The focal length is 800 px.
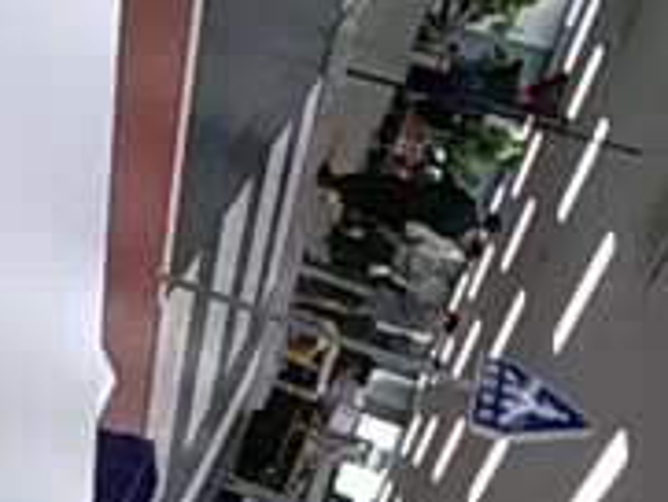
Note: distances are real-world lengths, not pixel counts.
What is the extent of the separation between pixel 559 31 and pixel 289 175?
4914 mm

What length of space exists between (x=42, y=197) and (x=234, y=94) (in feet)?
11.525

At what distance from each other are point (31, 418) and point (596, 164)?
7767 mm

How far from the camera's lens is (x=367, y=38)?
7.783 m

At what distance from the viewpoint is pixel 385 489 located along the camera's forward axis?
9186 mm

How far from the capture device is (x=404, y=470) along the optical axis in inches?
360.75

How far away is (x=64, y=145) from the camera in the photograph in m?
0.516

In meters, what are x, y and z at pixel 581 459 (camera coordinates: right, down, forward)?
(1.599, 1.386, 5.662)

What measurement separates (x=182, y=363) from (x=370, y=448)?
192.97 inches

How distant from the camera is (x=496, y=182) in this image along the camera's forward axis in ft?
31.568

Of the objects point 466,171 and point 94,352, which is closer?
point 94,352

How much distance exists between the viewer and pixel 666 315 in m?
5.270

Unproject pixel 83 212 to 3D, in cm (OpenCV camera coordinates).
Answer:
(-18.9, -3.0, 58.1)

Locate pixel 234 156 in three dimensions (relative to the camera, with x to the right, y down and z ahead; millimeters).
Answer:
(-549, -510, 4313)

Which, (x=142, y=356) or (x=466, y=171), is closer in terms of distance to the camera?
(x=142, y=356)

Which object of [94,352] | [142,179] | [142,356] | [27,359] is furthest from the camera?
[142,356]

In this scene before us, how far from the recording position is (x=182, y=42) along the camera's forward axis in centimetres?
301.8

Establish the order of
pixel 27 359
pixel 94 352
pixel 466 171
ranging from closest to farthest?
pixel 27 359 < pixel 94 352 < pixel 466 171

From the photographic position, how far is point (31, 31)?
42.8cm

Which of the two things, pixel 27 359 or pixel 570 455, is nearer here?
pixel 27 359

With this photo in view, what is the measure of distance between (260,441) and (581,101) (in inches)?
197.28

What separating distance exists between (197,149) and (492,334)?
6.144 meters

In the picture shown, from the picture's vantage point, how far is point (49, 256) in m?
0.550
